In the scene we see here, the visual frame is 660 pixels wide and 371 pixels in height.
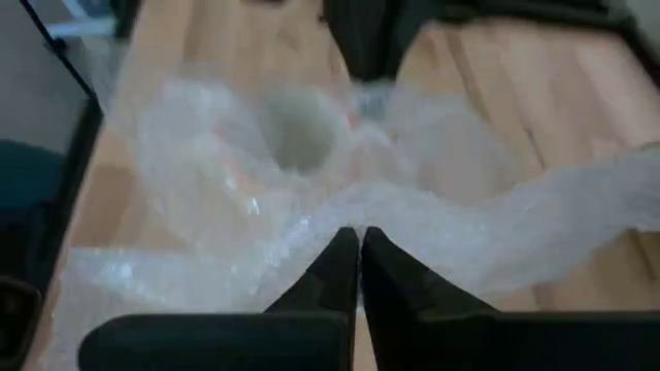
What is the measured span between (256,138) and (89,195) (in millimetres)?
144

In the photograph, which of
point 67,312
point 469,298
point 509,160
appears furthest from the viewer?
point 509,160

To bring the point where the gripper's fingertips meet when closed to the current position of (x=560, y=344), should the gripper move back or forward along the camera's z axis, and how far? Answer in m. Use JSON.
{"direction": "back", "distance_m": 0.075}

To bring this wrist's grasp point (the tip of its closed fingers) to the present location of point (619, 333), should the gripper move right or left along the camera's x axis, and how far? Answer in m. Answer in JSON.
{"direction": "right", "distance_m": 0.019}

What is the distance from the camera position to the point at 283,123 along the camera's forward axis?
13.28 inches

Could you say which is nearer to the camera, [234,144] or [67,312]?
[67,312]

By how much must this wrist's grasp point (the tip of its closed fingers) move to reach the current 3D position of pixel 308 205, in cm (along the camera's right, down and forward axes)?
(-2.9, -0.2, 18.6)

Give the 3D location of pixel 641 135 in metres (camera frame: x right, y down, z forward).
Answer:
(0.423, -0.070, 0.448)

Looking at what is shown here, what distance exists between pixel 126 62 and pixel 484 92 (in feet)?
1.37

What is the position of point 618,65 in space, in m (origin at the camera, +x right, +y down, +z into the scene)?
(0.458, -0.193, 0.525)

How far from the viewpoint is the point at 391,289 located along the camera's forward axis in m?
0.07

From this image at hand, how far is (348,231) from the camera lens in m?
0.10

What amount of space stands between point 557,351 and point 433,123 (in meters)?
0.37

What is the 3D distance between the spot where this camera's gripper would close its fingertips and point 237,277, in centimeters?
16.8

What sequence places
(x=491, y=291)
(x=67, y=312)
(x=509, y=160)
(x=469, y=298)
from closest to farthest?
(x=469, y=298) → (x=67, y=312) → (x=491, y=291) → (x=509, y=160)

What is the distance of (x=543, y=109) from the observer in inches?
17.07

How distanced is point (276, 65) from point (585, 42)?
512 millimetres

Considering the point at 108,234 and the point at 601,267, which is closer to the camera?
the point at 108,234

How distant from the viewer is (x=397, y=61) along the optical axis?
0.23 m

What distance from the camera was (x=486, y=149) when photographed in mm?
377

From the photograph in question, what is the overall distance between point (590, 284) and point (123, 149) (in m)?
0.44

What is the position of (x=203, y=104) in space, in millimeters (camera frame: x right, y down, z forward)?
(-125, -82, 330)

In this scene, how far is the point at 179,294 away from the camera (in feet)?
0.77

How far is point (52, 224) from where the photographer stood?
0.24 m

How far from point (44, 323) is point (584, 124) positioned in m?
0.59

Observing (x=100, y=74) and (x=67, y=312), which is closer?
(x=67, y=312)

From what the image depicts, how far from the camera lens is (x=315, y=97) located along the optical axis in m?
0.36
